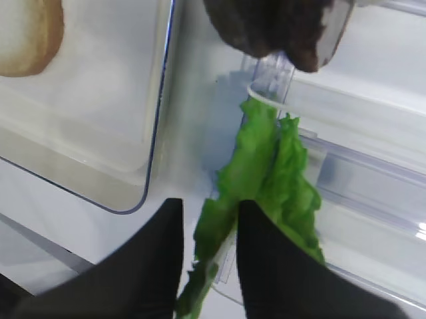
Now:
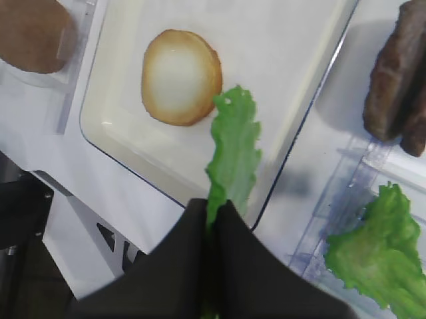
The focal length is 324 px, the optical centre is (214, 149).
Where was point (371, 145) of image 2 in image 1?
[269, 59]
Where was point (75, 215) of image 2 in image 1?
out of view
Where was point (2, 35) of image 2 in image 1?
out of view
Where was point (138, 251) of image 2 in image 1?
hidden
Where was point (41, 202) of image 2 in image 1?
out of view
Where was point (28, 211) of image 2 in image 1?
out of view
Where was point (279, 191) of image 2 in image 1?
[173, 142]
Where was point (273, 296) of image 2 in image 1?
on the gripper
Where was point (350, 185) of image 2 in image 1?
hidden
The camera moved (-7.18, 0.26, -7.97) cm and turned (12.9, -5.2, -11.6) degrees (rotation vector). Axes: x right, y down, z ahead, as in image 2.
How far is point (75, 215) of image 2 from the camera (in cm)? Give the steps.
In image 1: out of view, so can't triangulate
Depth ≈ 51.2 cm
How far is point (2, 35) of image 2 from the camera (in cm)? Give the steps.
In image 1: out of view, so can't triangulate
Depth ≈ 35.4 cm
